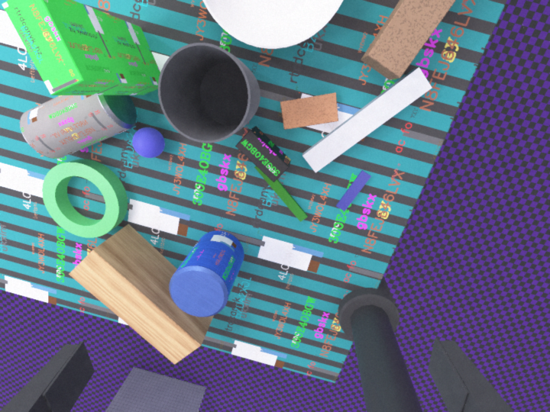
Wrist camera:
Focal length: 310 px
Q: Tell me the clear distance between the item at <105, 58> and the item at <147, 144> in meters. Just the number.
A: 0.041
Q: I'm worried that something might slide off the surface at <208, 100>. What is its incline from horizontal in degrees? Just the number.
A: 0
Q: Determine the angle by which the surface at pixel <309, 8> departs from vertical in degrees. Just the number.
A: 61
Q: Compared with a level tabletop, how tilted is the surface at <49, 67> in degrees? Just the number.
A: 0
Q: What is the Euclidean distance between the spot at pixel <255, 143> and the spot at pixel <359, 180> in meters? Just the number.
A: 0.149
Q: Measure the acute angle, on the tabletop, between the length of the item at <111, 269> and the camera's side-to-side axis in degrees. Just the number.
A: 48
